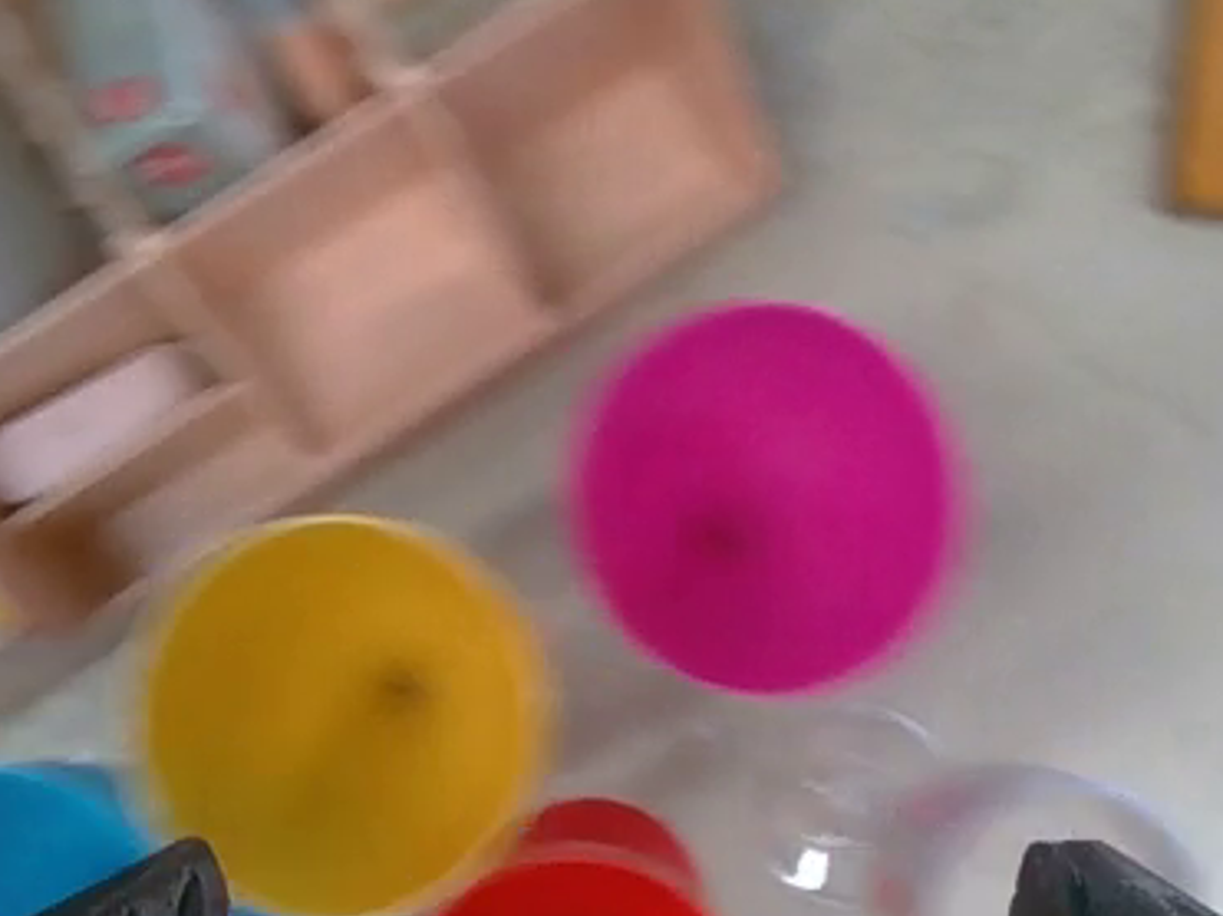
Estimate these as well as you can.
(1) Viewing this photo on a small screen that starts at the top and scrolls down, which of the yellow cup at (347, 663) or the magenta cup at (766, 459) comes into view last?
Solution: The yellow cup.
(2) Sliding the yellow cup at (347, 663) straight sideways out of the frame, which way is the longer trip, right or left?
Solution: Right.
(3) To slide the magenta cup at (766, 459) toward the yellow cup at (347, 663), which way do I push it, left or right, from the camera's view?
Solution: Left.
